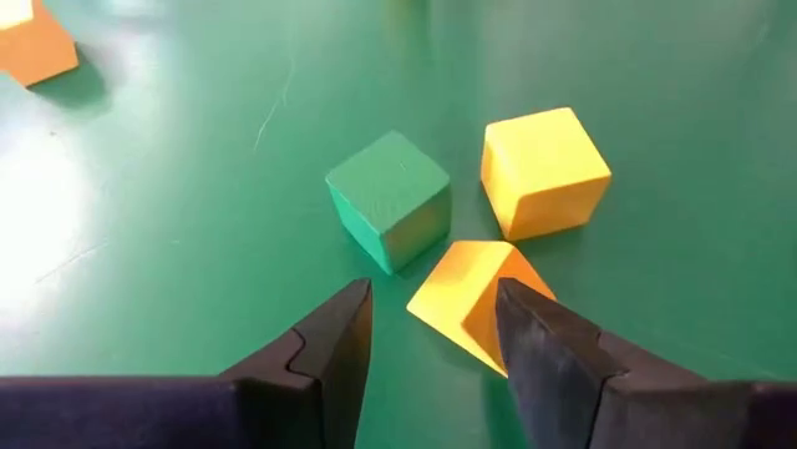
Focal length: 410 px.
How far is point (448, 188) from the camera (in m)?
0.12
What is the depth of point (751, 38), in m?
0.18
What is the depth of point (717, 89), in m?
0.17
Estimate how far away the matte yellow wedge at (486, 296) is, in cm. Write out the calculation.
Actual size ≈ 3.4 cm
Endpoints: (454, 343), (518, 250)
Apparent size = √((518 − 454)² + (343 − 250)²) = 113 px
Distance from the camera = focal length × actual size ÷ apparent size = 410 × 3.4 ÷ 113 = 12.3 cm
